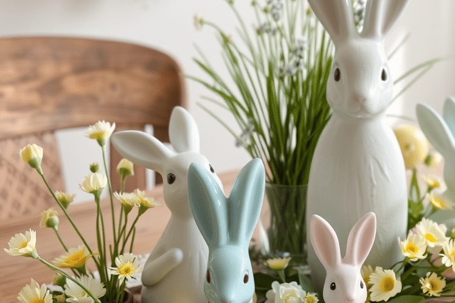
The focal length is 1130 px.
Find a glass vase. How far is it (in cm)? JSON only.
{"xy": [285, 220], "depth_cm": 103.0}
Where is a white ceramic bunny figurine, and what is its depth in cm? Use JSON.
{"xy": [357, 110], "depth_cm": 91.7}
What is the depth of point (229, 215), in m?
0.829
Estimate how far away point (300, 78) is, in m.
1.021
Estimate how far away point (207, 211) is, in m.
0.822
